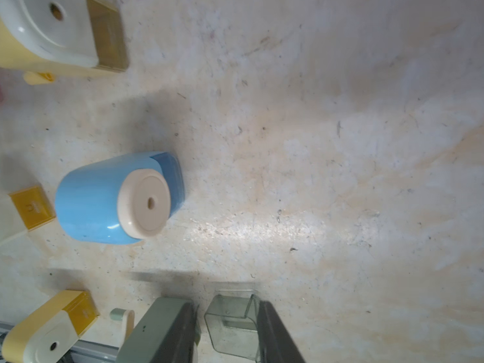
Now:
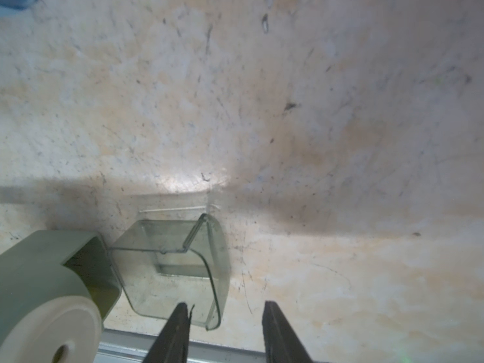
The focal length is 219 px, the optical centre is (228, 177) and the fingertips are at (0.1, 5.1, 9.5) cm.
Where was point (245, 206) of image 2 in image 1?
[274, 291]
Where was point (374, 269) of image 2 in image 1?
[351, 330]
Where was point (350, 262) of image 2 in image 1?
[336, 325]
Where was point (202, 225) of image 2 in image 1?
[251, 301]
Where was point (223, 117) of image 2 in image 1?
[261, 251]
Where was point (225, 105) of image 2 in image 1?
[262, 246]
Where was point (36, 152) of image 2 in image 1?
[165, 258]
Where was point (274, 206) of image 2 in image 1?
[290, 292]
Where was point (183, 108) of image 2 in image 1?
[242, 246]
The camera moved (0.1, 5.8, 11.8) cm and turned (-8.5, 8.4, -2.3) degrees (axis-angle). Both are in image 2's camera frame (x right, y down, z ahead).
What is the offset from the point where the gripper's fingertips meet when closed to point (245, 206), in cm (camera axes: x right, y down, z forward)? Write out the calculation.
Same point in image 1: (274, 291)
Lens distortion: small, but non-square pixels can throw off triangulation
Estimated depth ≈ 11.3 cm
Right of the camera = (x - centre x) * depth / focal length = (245 - 228) * 11.3 / 219 = 0.9 cm
Down from the camera = (y - centre y) * depth / focal length = (206 - 177) * 11.3 / 219 = 1.5 cm
Offset = (right, down, depth) - fingertips = (0.9, 1.5, 11.3) - (0.1, 5.1, 9.5) = (0.8, -3.6, 1.8) cm
Between the fingers? no
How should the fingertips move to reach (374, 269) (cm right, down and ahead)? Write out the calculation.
Same point in image 1: (351, 330)
Lens distortion: small
Corrected for the turn = (351, 330) rotated by (8.5, -8.4, 2.3) degrees = (299, 282)
Shift in x = 299 - 374 = -75 px
Pixels from centre = 299 - 228 = 71 px
Depth = (focal length * move right - pixels from centre * move ahead) / shift = (219 * 0.1 - 71 * 11.8) / (-75) = (21.9 - 837.8) / (-75) = -815.9 / (-75) = 10.9 cm
Right of the camera ≈ 7.3 cm
Down from the camera ≈ 4.3 cm
Offset = (right, down, depth) - fingertips = (7.3, 4.3, 10.9) - (0.1, 5.1, 9.5) = (7.2, -0.8, 1.4) cm
Between the fingers? no
